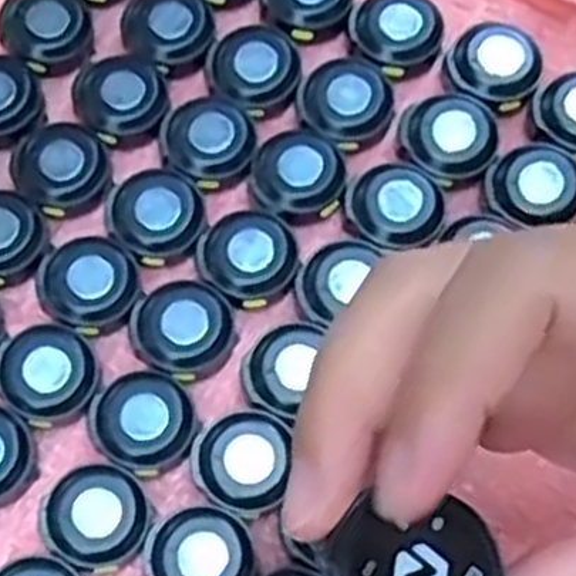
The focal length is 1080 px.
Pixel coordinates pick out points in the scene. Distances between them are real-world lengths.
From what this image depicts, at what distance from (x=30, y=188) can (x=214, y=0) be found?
92 mm

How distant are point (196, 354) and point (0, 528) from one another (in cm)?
7.6

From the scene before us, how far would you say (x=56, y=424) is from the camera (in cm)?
30.8

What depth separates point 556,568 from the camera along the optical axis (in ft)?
0.61

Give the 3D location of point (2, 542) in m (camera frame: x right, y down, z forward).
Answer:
(-0.081, 0.073, 0.298)

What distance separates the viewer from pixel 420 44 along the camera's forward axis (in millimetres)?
359

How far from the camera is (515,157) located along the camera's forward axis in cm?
34.3

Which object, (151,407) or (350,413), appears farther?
(151,407)

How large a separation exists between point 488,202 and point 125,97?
0.387 ft

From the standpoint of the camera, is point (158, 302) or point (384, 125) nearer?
point (158, 302)

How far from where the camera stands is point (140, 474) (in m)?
0.30

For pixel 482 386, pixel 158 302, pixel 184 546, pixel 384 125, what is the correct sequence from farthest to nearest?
pixel 384 125
pixel 158 302
pixel 184 546
pixel 482 386

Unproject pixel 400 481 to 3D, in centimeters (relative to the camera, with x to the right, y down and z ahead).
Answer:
(1.8, 3.0, 16.9)

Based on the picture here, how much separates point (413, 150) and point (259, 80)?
5.4 cm

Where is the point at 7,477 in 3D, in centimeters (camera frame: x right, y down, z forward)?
(-7.9, 5.3, 29.6)

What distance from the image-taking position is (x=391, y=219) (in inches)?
12.97

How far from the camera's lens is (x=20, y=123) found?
346 mm

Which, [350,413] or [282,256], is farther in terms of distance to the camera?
[282,256]

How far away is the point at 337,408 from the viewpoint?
7.01 inches

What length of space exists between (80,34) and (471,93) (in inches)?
5.04

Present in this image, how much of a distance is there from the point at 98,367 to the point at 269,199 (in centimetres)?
7.3

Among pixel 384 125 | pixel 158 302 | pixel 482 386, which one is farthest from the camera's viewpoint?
pixel 384 125

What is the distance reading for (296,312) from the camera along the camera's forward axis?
1.069ft
